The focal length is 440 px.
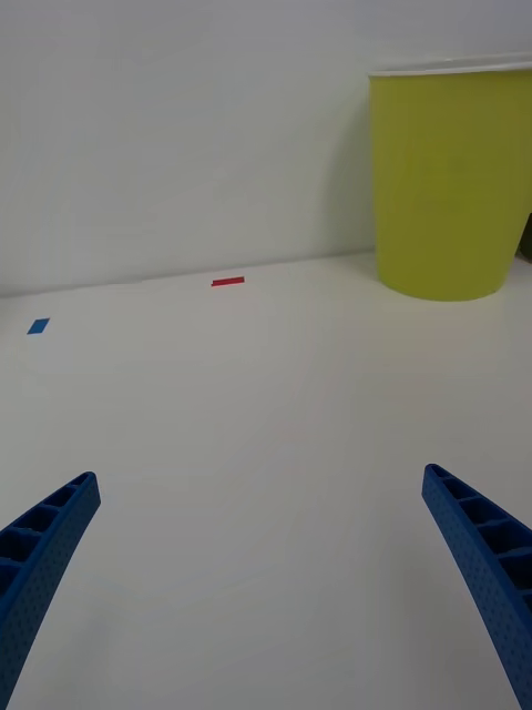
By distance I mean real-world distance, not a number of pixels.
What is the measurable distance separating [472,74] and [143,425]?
1.347 ft

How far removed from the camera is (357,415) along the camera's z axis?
14.37 inches

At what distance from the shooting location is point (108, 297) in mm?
611

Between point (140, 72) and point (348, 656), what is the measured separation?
58.2 centimetres

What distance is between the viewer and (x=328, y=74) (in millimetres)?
512

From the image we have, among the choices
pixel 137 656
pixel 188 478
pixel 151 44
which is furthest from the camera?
pixel 151 44

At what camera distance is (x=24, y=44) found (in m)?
0.473

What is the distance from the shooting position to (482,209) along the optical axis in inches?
17.35

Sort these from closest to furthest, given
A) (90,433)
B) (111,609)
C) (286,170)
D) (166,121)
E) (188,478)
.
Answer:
(111,609) → (188,478) → (90,433) → (166,121) → (286,170)

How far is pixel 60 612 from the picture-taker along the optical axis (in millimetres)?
249

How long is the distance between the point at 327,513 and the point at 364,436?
0.078 m

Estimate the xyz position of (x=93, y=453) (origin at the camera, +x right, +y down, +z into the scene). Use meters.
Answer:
(-0.142, 0.080, 0.361)

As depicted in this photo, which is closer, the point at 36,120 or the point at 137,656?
the point at 137,656

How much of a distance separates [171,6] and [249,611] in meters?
0.572

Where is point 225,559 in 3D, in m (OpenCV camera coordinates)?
(-0.024, 0.125, 0.268)

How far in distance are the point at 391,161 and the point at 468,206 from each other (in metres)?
0.092

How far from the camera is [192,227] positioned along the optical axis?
23.85 inches

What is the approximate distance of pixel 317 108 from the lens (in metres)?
0.532

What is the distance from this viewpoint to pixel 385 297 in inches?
20.81

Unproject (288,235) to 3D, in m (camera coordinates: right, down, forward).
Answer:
(0.035, -0.174, 0.624)

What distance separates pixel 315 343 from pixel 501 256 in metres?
0.232

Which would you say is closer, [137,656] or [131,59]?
[137,656]
